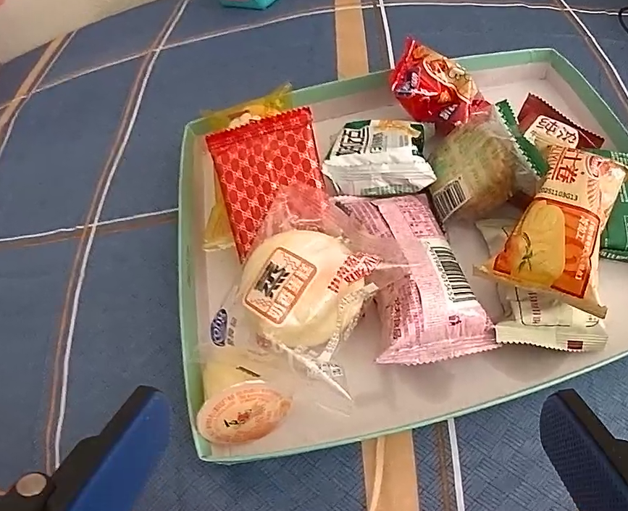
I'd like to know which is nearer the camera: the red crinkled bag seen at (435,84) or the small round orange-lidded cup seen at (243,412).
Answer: The small round orange-lidded cup
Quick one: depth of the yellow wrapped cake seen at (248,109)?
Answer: 26.9 centimetres
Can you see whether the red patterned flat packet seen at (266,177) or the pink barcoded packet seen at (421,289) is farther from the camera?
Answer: The red patterned flat packet
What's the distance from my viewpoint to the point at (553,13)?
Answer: 35.5 centimetres
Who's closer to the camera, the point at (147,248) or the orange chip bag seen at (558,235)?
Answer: The orange chip bag seen at (558,235)
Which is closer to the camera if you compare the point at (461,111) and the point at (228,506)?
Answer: The point at (228,506)
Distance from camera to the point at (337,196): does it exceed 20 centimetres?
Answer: Yes
